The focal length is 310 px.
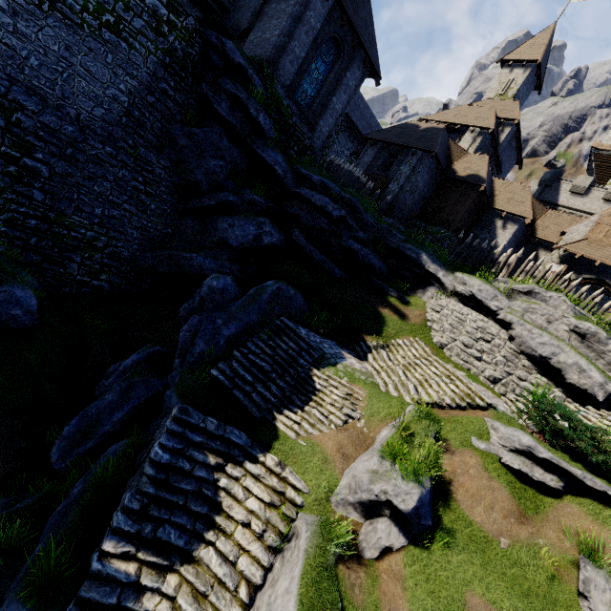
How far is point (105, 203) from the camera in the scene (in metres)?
13.4

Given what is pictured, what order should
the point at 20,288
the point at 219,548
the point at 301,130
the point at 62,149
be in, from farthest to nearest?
the point at 301,130 → the point at 62,149 → the point at 20,288 → the point at 219,548

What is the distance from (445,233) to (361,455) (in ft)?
61.2

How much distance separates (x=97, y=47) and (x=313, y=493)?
16720 millimetres

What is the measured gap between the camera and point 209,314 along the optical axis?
11.8 m

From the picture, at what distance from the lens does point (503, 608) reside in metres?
6.19

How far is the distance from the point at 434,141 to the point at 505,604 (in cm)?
2438

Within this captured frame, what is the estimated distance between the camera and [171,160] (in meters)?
14.2

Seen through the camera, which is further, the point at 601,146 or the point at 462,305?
the point at 601,146

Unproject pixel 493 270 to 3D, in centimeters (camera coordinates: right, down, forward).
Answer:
(1095, -203, 1783)

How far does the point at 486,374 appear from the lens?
14.5 meters

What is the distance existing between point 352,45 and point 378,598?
74.6 ft

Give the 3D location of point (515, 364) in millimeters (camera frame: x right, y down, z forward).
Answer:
(9705, 2719, 14148)

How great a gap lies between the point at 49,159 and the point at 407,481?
1604 centimetres

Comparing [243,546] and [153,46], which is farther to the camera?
[153,46]

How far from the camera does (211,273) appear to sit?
14688 millimetres

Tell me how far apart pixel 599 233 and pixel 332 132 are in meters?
18.5

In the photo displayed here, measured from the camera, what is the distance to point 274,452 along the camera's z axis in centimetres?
845

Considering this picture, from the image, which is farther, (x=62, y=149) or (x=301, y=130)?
(x=301, y=130)

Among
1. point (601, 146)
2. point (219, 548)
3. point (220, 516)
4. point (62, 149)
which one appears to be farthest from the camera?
point (601, 146)

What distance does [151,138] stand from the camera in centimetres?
1352

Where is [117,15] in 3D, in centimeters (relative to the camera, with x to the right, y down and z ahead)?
(-689, -1064, 1122)

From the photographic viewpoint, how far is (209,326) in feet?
36.8
